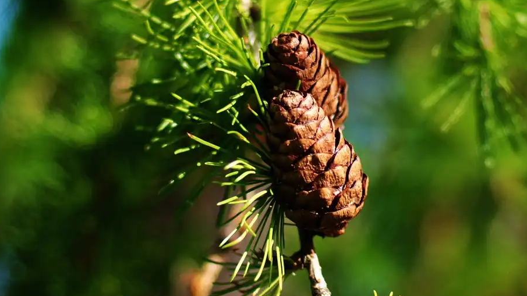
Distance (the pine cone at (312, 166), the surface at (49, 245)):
0.193 m
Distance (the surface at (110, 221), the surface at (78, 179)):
0.023 m
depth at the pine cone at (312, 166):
0.192 m
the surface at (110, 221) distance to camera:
0.341 m
